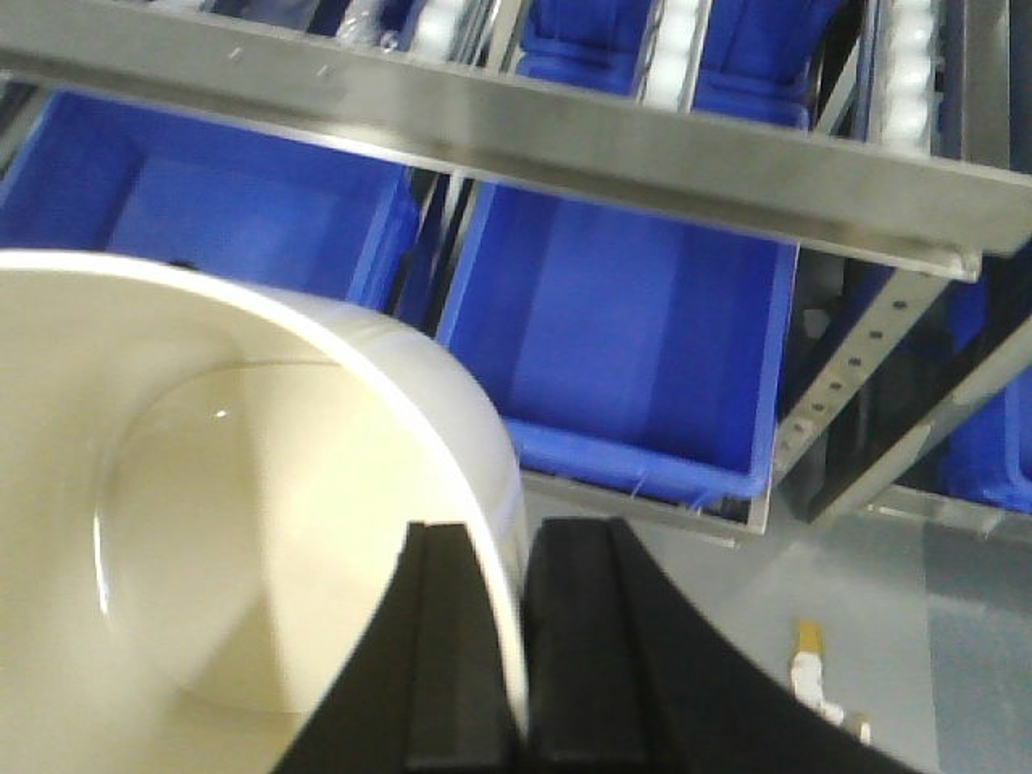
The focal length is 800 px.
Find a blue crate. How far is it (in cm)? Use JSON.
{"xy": [621, 334], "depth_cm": 89.5}
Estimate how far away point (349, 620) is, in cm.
16.8
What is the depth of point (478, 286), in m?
0.926
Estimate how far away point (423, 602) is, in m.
0.092
